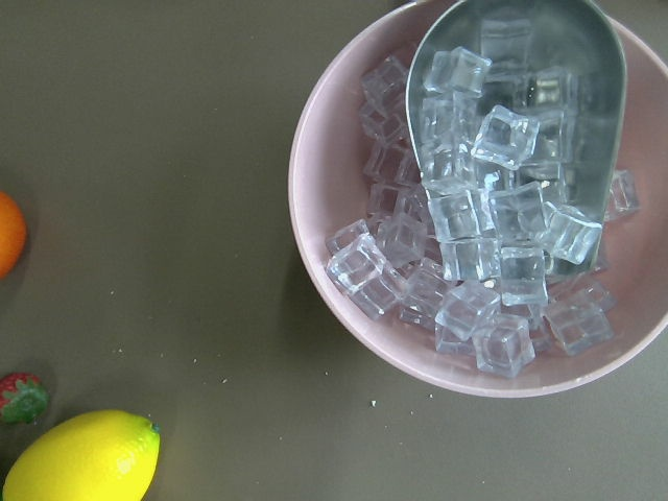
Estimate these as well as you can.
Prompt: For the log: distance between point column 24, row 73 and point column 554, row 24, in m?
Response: Approximately 0.351 m

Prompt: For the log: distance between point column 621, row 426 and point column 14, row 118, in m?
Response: Approximately 0.463 m

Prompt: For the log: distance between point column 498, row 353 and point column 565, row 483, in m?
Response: Approximately 0.134 m

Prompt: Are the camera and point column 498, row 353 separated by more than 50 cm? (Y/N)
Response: N

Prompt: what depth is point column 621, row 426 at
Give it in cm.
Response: Approximately 30.5 cm

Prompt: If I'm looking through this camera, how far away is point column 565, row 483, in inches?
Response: Approximately 11.9 in

